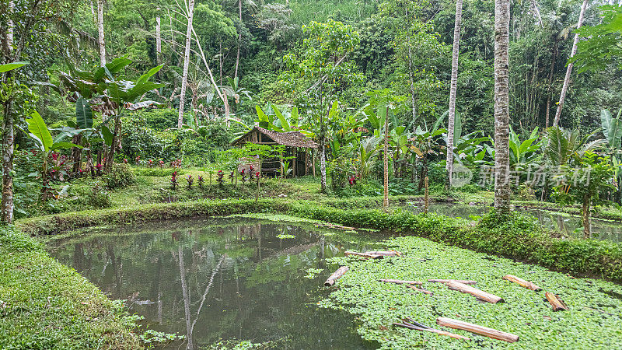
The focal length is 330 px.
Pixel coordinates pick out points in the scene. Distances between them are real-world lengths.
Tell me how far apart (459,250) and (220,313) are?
3.63 metres

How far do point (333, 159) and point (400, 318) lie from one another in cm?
866

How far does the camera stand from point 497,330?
108 inches

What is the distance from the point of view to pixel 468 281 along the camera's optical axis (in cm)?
375

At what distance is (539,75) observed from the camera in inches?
581

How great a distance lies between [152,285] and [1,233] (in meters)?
2.51

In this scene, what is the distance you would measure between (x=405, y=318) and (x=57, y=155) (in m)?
8.81

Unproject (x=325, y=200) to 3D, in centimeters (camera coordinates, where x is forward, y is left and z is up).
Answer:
(895, -39, -69)

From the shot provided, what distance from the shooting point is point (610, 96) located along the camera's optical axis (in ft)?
46.4

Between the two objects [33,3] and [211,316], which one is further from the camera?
[33,3]

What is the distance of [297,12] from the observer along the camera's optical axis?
23.3 m

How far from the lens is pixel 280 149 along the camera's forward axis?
30.9ft

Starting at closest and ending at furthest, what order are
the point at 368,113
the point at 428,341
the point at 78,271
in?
the point at 428,341 < the point at 78,271 < the point at 368,113

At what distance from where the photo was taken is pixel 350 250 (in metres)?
5.36

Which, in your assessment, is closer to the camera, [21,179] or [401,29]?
[21,179]

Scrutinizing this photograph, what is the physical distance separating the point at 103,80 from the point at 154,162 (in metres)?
4.43

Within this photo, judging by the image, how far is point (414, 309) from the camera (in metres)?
3.17

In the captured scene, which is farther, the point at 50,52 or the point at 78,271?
the point at 50,52

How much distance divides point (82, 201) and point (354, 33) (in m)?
8.36

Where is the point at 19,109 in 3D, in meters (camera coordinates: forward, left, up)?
(4.91, 4.36, 0.98)

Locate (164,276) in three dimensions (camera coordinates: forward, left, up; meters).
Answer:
(4.27, 1.90, -1.32)

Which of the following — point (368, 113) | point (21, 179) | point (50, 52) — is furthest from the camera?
point (368, 113)

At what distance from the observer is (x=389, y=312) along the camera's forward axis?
3.16 metres
